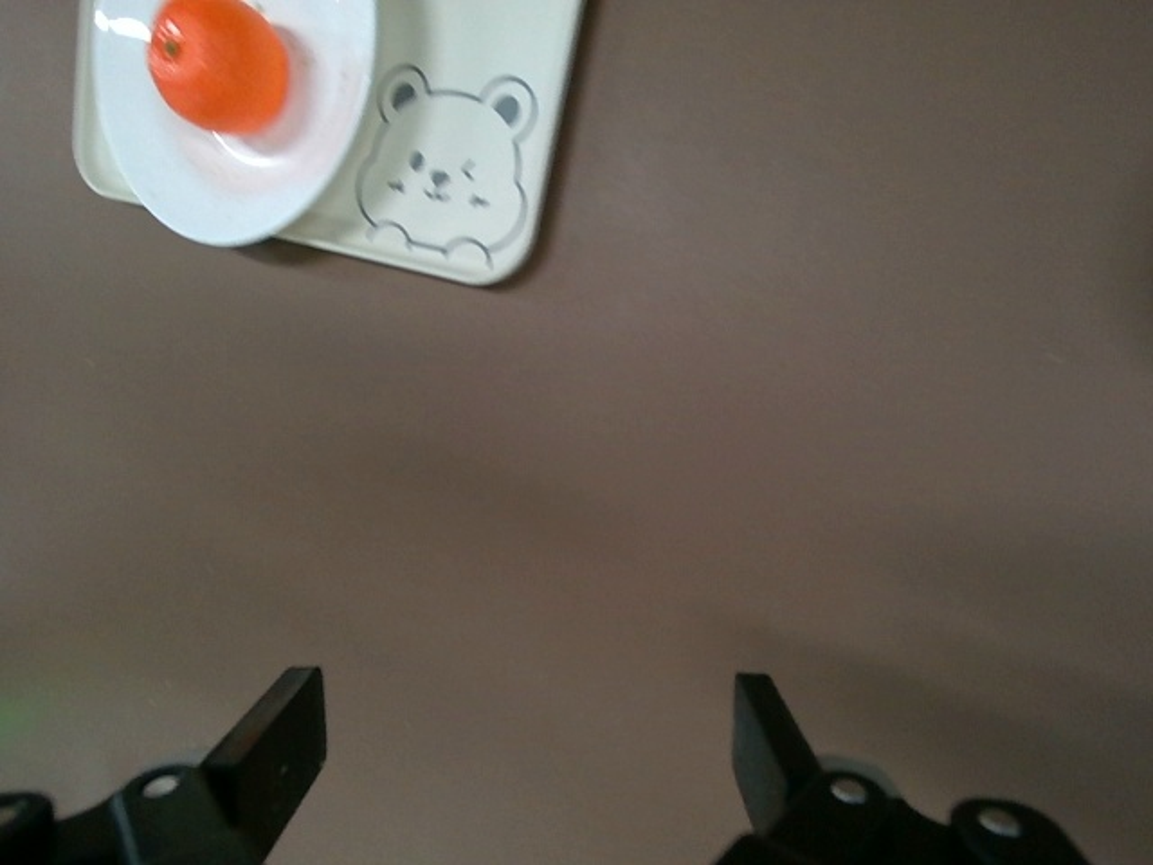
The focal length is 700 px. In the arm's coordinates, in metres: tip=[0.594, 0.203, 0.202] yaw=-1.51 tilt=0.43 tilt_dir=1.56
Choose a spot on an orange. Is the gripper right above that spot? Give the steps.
Orange: pixel (218, 67)
Spot straight below the gripper: (727, 517)
Gap right in the picture ≈ -0.270 m
Gap up in the picture ≈ 0.248 m
Picture right, in the arm's axes = (cos(yaw), sin(yaw)) = (cos(-1.51), sin(-1.51)) = (0.061, -0.998)
Picture up, in the arm's axes = (-sin(yaw), cos(yaw)) = (0.998, 0.061)
Move = gap right × picture right + gap up × picture up = -0.270 × (0.061, -0.998) + 0.248 × (0.998, 0.061) = (0.231, 0.285) m
New position = tip + move = (0.594, 0.203) + (0.231, 0.285) = (0.825, 0.488) m
Distance to move = √(0.231² + 0.285²) = 0.367 m
Lined up (within 0.02 m)? 0.367 ≥ 0.02, so no
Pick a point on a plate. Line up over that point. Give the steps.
Plate: pixel (200, 190)
Spot straight below the gripper: (727, 517)
Gap right in the picture ≈ -0.345 m
Gap up in the picture ≈ 0.200 m
Picture right, in the arm's axes = (cos(yaw), sin(yaw)) = (cos(-1.51), sin(-1.51)) = (0.061, -0.998)
Picture up, in the arm's axes = (-sin(yaw), cos(yaw)) = (0.998, 0.061)
Move = gap right × picture right + gap up × picture up = -0.345 × (0.061, -0.998) + 0.200 × (0.998, 0.061) = (0.179, 0.357) m
New position = tip + move = (0.594, 0.203) + (0.179, 0.357) = (0.773, 0.560) m
Distance to move = √(0.179² + 0.357²) = 0.399 m
Already lined up (within 0.02 m)? 0.399 ≥ 0.02, so no
